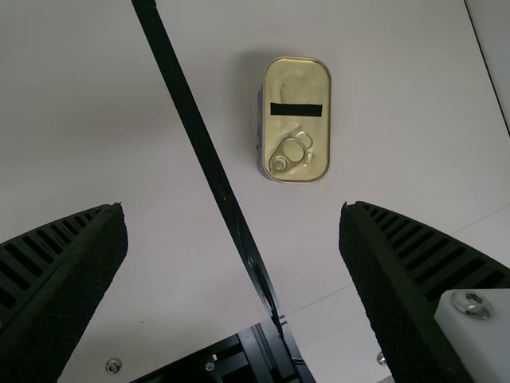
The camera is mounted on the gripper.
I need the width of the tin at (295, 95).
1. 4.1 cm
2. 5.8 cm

2

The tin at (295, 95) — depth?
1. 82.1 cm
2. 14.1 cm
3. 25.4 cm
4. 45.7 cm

3

